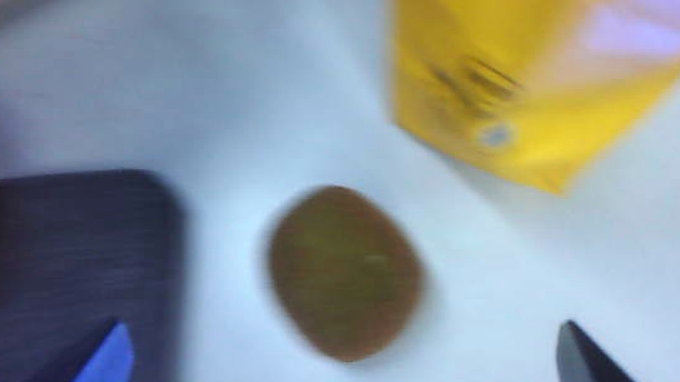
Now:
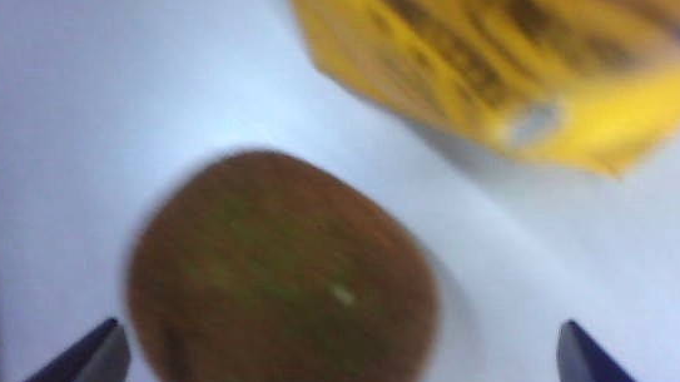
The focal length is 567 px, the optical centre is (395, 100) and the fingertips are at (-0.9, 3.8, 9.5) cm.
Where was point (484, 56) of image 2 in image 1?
[467, 96]
